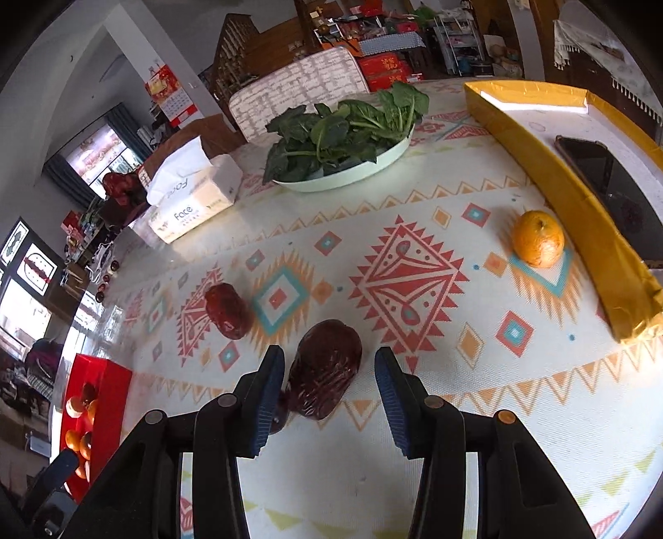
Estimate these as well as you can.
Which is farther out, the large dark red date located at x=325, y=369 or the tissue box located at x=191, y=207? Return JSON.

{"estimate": "tissue box"}

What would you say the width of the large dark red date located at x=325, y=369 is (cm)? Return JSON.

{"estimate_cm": 2.9}

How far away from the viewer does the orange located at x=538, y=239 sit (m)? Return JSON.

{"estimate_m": 0.097}

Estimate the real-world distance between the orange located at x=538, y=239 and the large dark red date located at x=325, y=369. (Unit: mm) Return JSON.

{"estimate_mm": 128}

